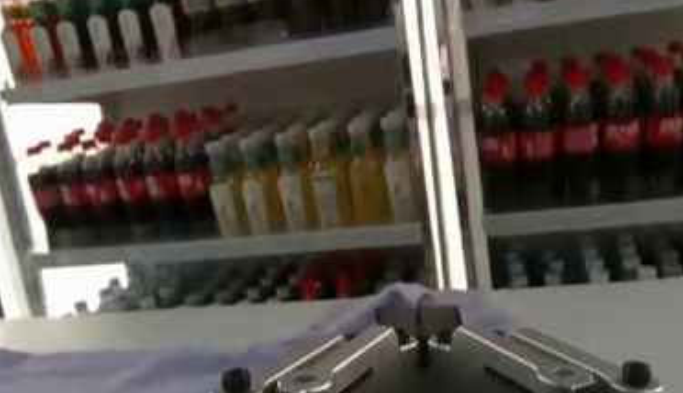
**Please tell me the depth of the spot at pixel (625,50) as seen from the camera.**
Close to 125.0 centimetres.

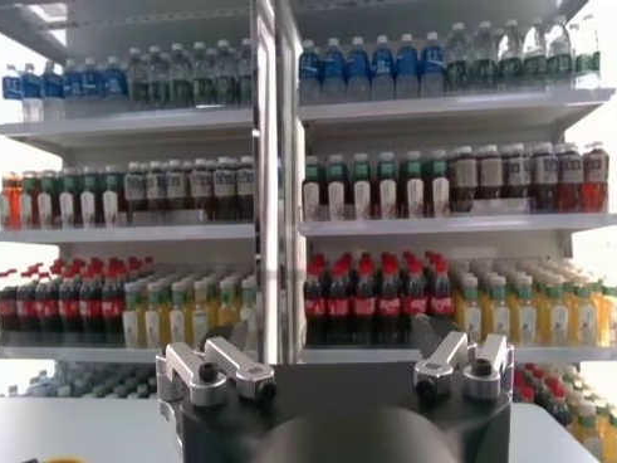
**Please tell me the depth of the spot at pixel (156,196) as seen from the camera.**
Close to 126.9 centimetres.

